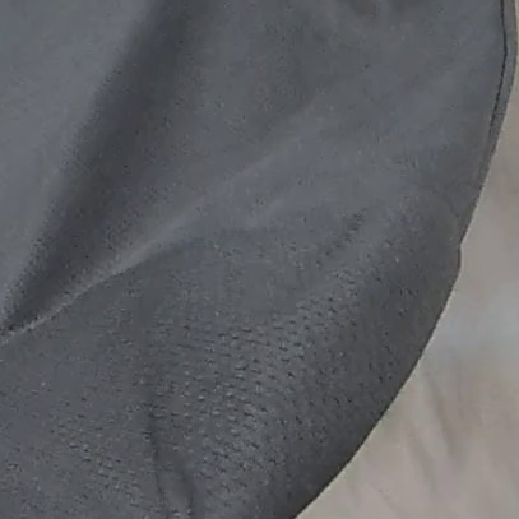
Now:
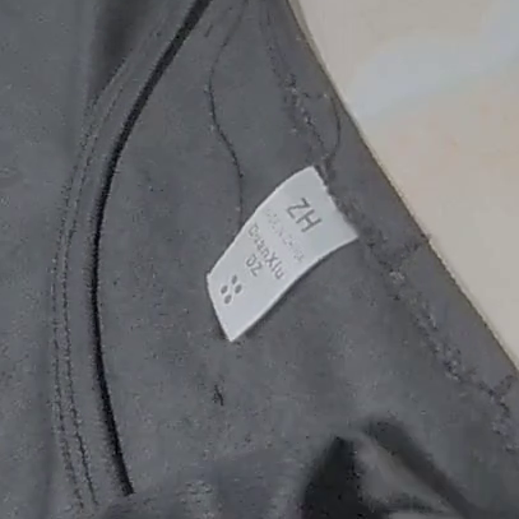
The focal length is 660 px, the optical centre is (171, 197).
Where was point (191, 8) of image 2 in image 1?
out of view
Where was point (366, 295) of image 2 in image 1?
out of view
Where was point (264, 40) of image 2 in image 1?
out of view
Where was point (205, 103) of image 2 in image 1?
out of view
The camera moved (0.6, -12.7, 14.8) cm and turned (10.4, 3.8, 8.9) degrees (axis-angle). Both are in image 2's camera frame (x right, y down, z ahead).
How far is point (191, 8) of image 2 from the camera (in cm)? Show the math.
Same point in image 1: out of view, so can't triangulate
Depth ~ 17.3 cm
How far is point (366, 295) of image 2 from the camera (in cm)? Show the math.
Same point in image 1: out of view, so can't triangulate
Depth ~ 11.0 cm
